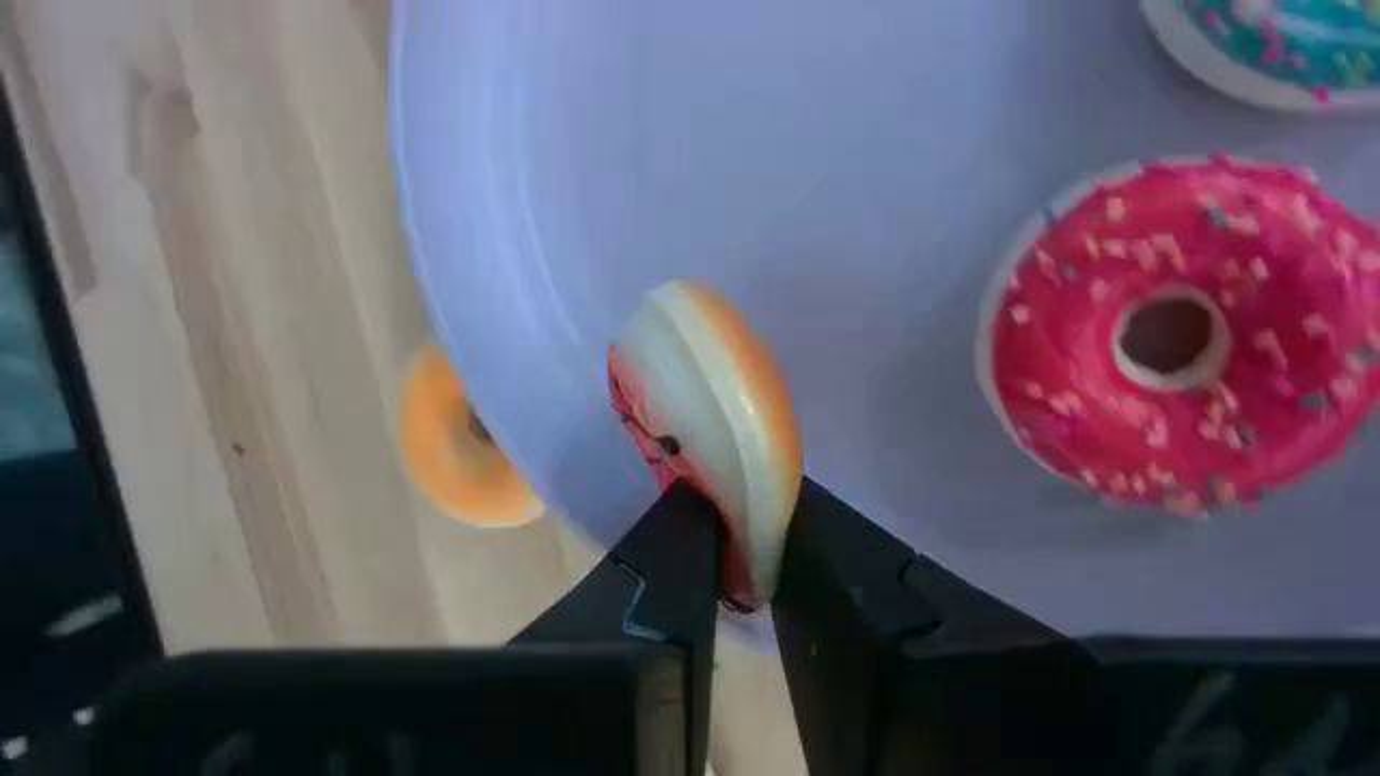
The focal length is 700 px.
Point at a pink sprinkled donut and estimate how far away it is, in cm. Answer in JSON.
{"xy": [1180, 333], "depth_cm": 9.6}
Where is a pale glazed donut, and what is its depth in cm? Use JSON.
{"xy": [697, 384], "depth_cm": 9.1}
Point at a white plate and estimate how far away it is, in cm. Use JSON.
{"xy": [803, 151], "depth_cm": 13.0}
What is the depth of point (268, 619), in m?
0.23
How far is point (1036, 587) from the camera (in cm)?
11.3
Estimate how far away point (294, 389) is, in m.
0.21
